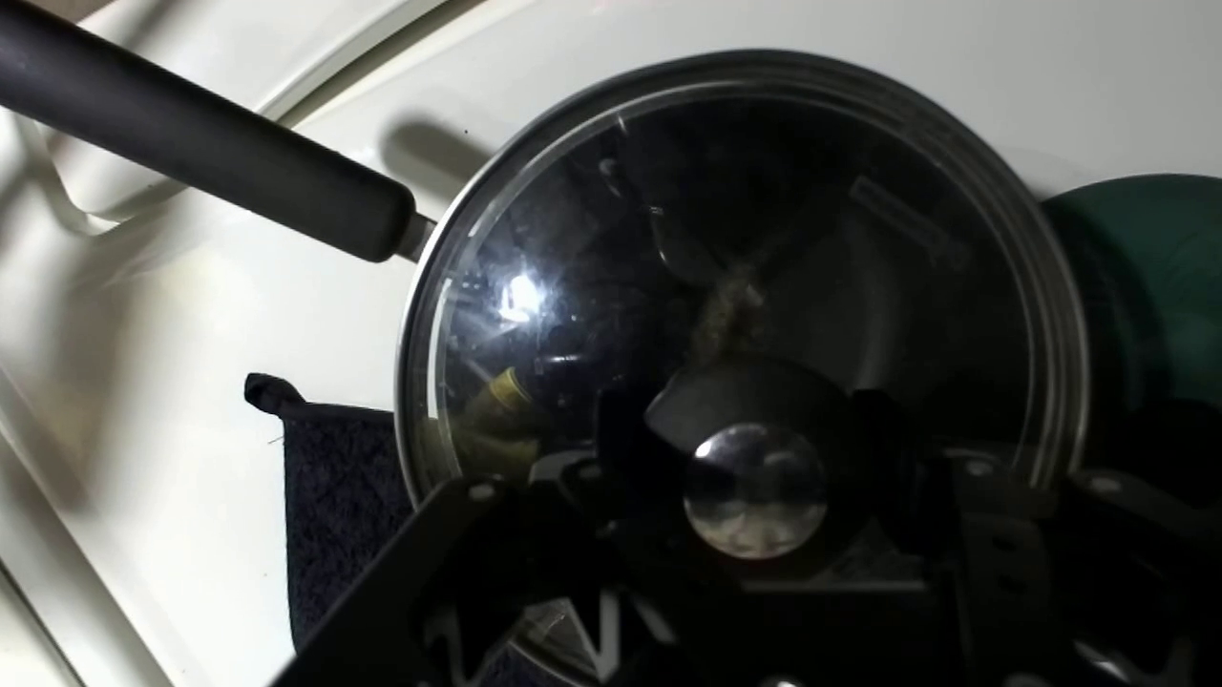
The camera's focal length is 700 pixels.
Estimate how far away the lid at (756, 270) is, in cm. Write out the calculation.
Real size ≈ 17.4 cm
Opposite edges: (418, 278), (1064, 263)
Size in the image = sqrt((1064 - 418)^2 + (278 - 263)^2) = 646 px
Depth = focal length * real size / size in the image = 700 * 17.4 / 646 = 18.9 cm
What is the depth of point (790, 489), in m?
0.138
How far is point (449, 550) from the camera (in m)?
0.101
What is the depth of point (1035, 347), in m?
0.191
